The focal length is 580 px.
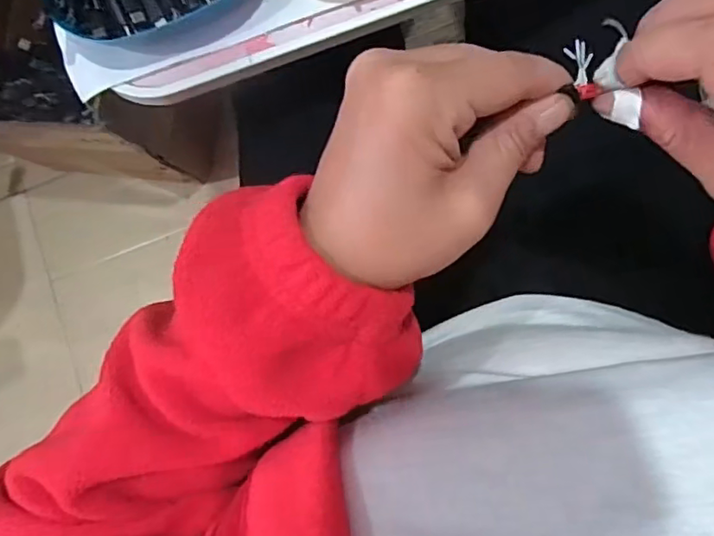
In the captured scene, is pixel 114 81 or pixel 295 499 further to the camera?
pixel 114 81

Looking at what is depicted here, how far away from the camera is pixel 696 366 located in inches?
8.92

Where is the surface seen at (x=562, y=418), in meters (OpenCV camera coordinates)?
(0.078, 0.056, 0.219)

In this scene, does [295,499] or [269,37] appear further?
[269,37]

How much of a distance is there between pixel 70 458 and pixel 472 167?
0.638 feet

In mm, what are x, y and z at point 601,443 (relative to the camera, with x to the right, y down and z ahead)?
(88, 62, 208)

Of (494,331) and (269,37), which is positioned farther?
(269,37)

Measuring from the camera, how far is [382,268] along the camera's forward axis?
0.206m

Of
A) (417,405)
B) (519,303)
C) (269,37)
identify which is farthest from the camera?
(269,37)

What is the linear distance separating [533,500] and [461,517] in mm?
25

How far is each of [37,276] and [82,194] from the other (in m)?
0.142

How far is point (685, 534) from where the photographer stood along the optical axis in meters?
0.183

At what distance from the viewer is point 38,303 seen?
0.918 metres

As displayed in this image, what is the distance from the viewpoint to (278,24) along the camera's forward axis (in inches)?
13.91

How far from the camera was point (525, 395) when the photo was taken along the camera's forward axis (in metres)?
0.233

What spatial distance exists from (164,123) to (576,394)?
2.165 feet

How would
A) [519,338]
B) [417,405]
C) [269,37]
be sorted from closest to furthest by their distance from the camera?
[417,405] → [519,338] → [269,37]

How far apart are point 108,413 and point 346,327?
11.2cm

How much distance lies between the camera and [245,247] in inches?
8.50

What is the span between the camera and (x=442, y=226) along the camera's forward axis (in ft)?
0.644

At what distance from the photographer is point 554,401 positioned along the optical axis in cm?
22.7

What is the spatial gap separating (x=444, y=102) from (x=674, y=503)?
14.9 centimetres

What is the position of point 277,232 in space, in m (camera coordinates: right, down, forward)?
(-0.028, -0.013, 0.211)
